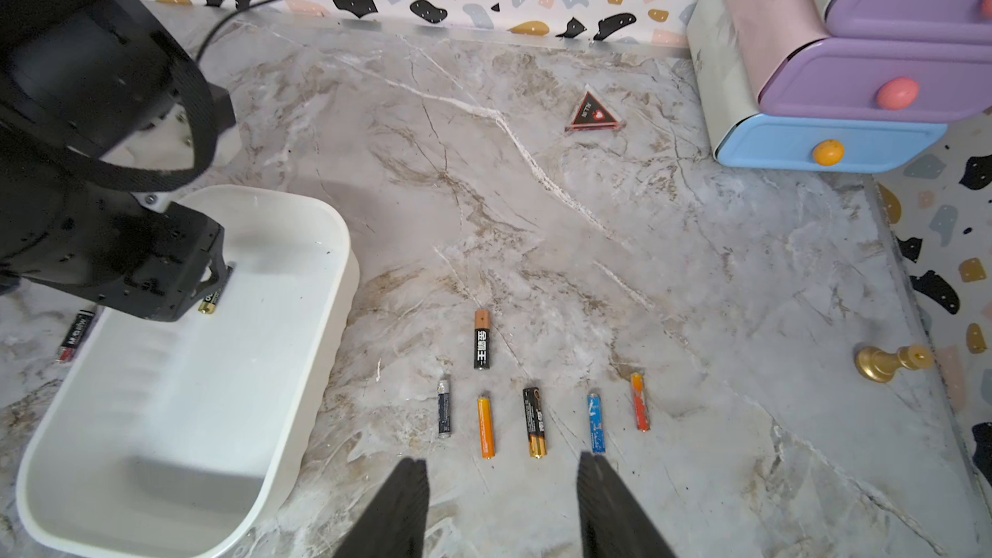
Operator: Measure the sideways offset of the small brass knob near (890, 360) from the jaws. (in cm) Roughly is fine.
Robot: 32 cm right
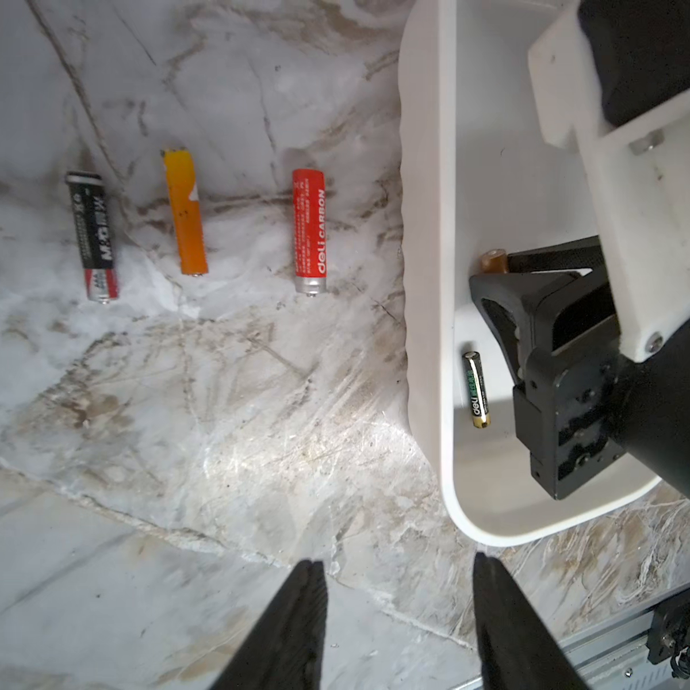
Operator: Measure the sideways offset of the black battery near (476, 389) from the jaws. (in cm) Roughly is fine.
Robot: 4 cm right
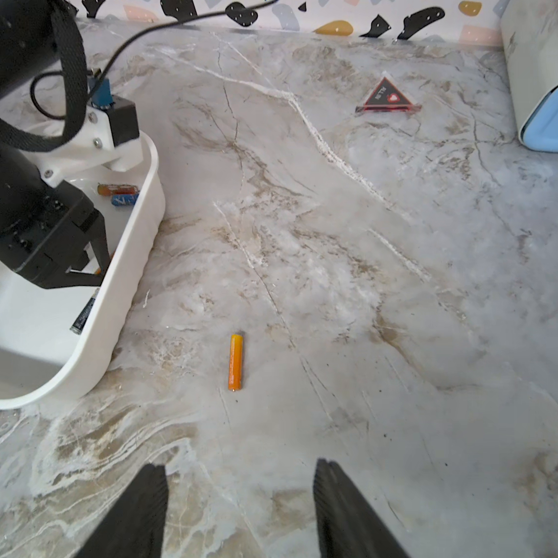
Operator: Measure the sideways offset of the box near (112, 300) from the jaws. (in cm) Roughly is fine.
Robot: 10 cm left
